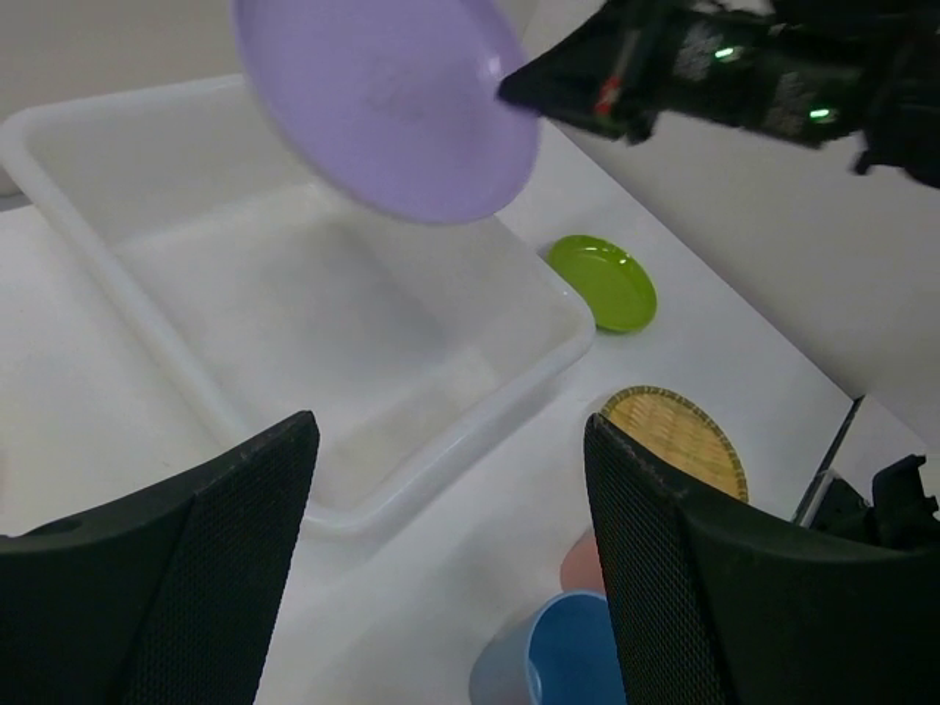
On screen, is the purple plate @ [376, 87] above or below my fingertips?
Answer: above
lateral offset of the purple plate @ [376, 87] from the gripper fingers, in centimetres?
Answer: left by 5.1
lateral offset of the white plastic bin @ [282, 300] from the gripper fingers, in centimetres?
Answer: left by 17.4
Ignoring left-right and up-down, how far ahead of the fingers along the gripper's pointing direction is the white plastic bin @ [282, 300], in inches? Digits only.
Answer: 12.0
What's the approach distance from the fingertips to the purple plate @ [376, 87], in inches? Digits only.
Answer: 10.0
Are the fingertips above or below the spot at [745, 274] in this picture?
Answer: below
